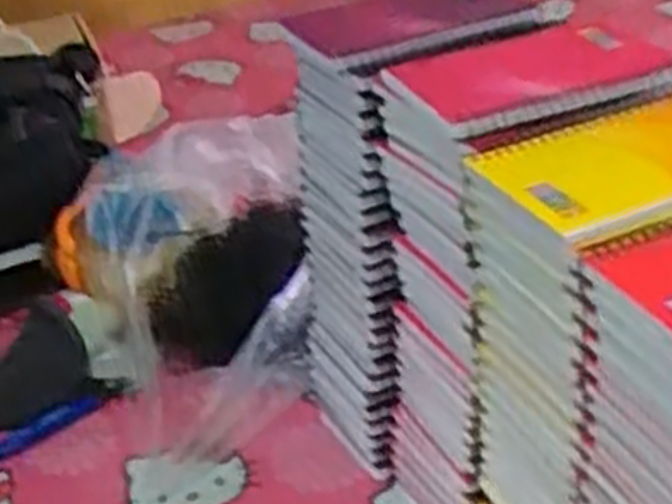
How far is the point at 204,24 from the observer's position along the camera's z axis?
56.92 inches

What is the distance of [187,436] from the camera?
31.38 inches

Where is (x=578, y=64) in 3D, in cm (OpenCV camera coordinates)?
(13.3, -10.3, 64.8)

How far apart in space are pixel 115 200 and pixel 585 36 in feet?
1.401

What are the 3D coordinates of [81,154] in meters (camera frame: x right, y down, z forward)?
(-0.220, -0.084, 1.022)

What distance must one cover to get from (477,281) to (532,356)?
54 millimetres

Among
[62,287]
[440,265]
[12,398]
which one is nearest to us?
[440,265]

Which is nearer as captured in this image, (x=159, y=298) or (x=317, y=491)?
(x=317, y=491)

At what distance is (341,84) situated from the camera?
2.086ft

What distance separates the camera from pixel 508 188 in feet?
1.723

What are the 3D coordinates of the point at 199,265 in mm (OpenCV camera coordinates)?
(-107, 11, 920)

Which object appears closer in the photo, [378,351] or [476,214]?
[476,214]

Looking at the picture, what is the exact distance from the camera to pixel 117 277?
89.7cm

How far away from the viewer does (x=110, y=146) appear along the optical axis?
3.507ft

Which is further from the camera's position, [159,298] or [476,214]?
[159,298]

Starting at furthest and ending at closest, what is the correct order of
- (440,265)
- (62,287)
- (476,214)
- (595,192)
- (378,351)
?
1. (62,287)
2. (378,351)
3. (440,265)
4. (476,214)
5. (595,192)

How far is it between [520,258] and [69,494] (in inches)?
15.49

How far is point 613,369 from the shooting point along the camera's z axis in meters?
0.478

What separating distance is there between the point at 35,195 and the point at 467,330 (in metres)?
0.518

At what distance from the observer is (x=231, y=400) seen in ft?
2.666

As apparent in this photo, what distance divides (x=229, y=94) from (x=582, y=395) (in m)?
0.878

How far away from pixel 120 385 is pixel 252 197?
21.8 cm

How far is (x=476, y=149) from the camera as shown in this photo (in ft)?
1.822
